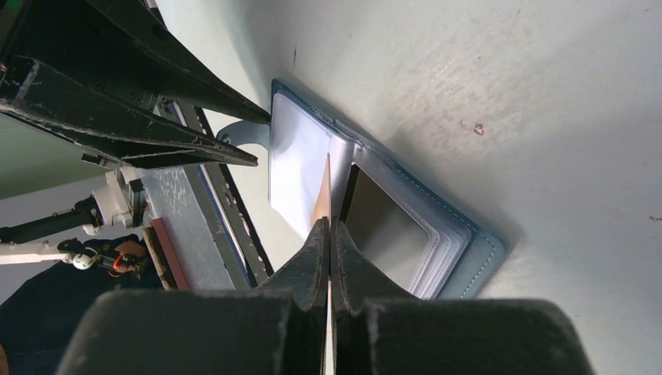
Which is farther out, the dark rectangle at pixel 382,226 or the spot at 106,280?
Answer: the spot at 106,280
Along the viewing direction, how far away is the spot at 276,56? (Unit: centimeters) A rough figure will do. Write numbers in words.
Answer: twenty-one centimetres
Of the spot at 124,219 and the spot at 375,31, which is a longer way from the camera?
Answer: the spot at 124,219
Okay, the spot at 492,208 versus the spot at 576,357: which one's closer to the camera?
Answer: the spot at 576,357
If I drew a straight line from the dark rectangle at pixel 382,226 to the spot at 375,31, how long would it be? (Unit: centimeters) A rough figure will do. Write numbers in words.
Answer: nine centimetres
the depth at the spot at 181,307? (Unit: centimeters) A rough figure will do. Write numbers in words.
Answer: three centimetres
